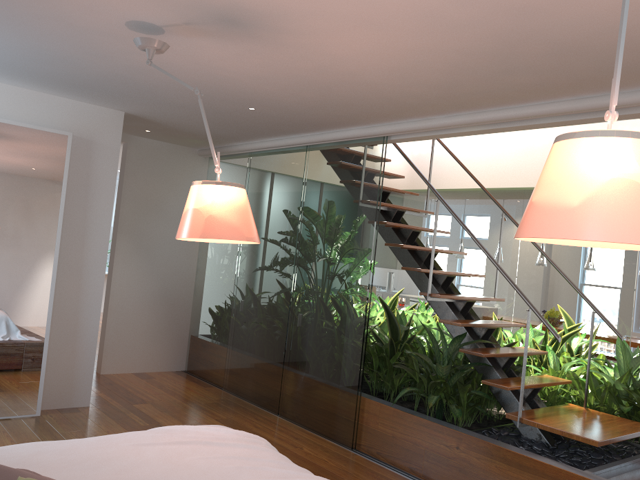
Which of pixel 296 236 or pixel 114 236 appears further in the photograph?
pixel 114 236

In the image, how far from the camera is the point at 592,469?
131 inches

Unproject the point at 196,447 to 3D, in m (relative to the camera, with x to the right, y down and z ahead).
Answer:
(-0.49, 0.82, 2.42)

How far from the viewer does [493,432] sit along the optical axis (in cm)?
399

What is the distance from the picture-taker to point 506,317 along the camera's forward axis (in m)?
6.34

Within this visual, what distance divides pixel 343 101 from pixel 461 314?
179cm

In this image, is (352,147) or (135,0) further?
(352,147)

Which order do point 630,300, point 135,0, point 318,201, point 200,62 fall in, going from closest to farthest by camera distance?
point 135,0, point 200,62, point 318,201, point 630,300

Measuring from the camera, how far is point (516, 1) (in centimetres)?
214

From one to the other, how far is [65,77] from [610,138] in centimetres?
365

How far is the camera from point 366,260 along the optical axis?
4469 millimetres

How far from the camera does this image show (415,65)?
9.72ft

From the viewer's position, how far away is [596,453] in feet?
12.0

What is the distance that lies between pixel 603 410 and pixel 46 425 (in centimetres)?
383

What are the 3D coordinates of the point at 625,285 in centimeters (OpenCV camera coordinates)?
(273, 40, 542)

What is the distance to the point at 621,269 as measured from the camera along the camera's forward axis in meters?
5.46

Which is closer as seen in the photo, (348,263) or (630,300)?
(348,263)

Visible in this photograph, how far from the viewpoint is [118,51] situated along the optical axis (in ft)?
10.8

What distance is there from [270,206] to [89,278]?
1637 mm

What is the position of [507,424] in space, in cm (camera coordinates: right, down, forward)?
(129, 127, 420)

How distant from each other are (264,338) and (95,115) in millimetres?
2300

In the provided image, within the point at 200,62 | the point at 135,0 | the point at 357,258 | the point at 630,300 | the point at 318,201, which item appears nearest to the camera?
the point at 135,0

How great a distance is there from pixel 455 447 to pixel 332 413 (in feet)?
3.62
